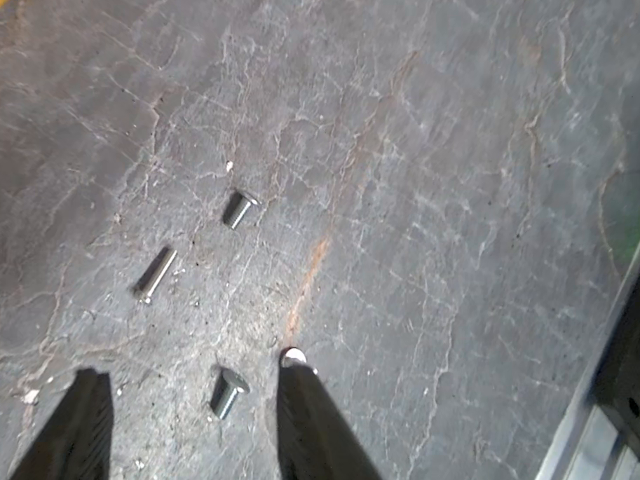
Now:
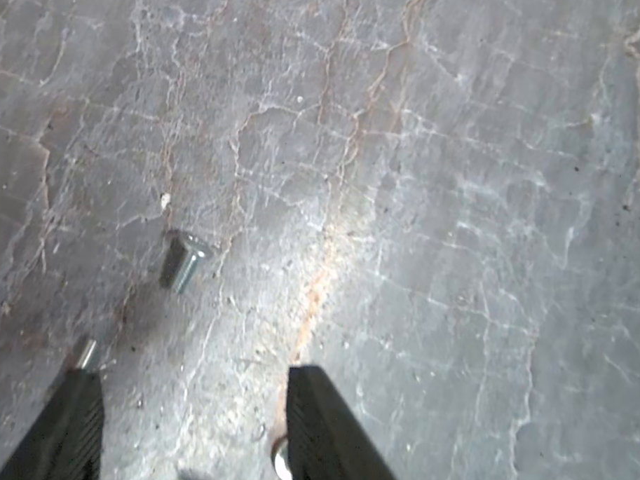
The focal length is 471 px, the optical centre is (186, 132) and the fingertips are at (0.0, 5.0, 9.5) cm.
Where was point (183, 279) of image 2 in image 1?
[237, 221]
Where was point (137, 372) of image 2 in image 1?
[198, 281]
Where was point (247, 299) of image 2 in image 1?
[274, 246]
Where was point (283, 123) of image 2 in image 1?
[309, 131]
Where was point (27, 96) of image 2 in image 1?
[149, 75]
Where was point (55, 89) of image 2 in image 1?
[167, 75]
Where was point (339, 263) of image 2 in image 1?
[335, 233]
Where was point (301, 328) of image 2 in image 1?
[306, 273]
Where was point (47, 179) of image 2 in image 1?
[155, 134]
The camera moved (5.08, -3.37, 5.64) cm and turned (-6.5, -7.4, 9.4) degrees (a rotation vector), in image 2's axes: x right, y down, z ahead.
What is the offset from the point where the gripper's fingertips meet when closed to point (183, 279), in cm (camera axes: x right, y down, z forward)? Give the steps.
Match in image 1: (237, 221)
Lens distortion: small
Corrected for the turn = (237, 221) rotated by (6.5, 7.4, -9.4) degrees = (308, 154)
Shift in x = 308 - 183 = 125 px
Pixels from centre = 308 - 186 = 122 px
Depth = (focal length * move right - pixels from centre * move ahead) / shift = (471 * 5.08 - 122 * 5.64) / 125 = (2392.68 - 688.08) / 125 = 1704.6 / 125 = 13.6 cm
Right of the camera ≈ -0.1 cm
Down from the camera ≈ 4.0 cm
Offset = (right, down, depth) - fingertips = (-0.1, 4.0, 13.6) - (0.0, 5.0, 9.5) = (-0.1, -1.0, 4.1) cm
Between the fingers? no
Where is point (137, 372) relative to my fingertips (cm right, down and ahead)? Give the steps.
Match in image 1: (198, 281)
Lens distortion: small
Corrected for the turn = (198, 281) rotated by (6.5, 7.4, -9.4) degrees = (278, 217)
Shift in y = 217 - 372 = -155 px
Pixels from centre = 217 - 132 = 85 px
Depth = (focal length * move down - pixels from centre * move ahead) / shift = (471 * (-3.37) - 85 * 5.64) / (-155) = (-1587.27 - 479.4) / (-155) = -2066.67 / (-155) = 13.3 cm
Right of the camera ≈ -1.4 cm
Down from the camera ≈ 6.4 cm
Offset = (right, down, depth) - fingertips = (-1.4, 6.4, 13.3) - (0.0, 5.0, 9.5) = (-1.4, 1.4, 3.8) cm
Between the fingers? no
